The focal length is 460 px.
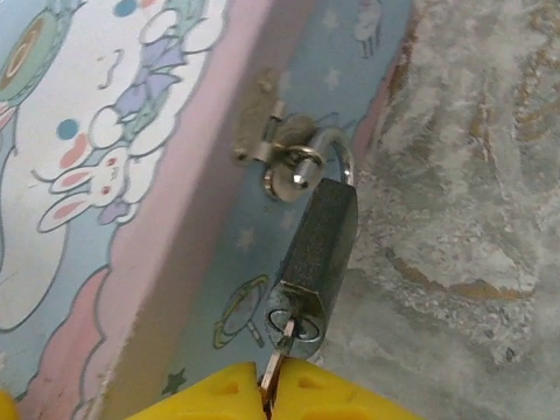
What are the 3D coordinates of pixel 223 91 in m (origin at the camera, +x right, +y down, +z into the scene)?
(-0.011, -0.023, 0.089)

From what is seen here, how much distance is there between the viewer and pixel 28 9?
13.4cm

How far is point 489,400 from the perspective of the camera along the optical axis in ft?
0.38

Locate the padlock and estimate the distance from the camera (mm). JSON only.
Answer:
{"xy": [315, 256], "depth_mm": 88}

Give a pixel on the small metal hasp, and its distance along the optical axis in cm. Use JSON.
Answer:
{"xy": [264, 135], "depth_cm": 10.0}

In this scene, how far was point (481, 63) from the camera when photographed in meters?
0.15

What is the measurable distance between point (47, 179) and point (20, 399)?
49mm

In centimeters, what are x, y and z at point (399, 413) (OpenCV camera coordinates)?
(1.8, 3.1, 7.0)

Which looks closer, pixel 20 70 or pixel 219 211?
pixel 219 211

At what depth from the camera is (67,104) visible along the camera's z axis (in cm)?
11.1

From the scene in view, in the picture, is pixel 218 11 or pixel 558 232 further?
pixel 558 232

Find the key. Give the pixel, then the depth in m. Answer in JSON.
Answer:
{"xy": [278, 357], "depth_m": 0.087}

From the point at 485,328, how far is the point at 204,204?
0.08 m

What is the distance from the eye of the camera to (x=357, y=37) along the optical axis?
128 mm

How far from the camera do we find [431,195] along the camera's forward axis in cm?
14.0

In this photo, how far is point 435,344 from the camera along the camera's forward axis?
0.413 feet

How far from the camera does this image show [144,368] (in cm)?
8.5

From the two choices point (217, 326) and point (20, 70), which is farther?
point (20, 70)

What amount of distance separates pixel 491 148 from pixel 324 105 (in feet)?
0.18

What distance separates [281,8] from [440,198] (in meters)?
0.07
